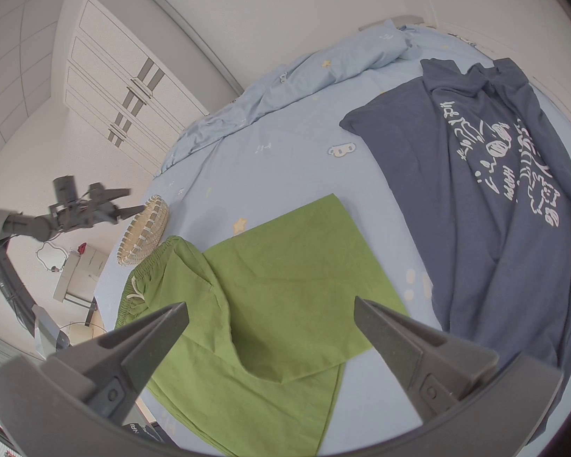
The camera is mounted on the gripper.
### What's the distance to the surface at (249,206) from the camera position (metres)? Just the number.
0.355

### I want to know how far the surface at (262,369) is from the camera. Use metres. Just the number.
0.182

### how far between the surface at (249,206) and the surface at (219,72)
Use metres. Just the number.
1.690

### Could you estimate how much farther the surface at (219,72) is from the camera than the surface at (229,145) (metres)? Just the number.
0.623

### the surface at (178,270) or the surface at (375,289) nearer to camera
surface at (375,289)

### What's the camera depth reading for the surface at (163,179) (metres)? Just the number.
0.939

### How far do you reckon the surface at (163,179) is from the surface at (178,270) (metres)? Just the number.
0.938

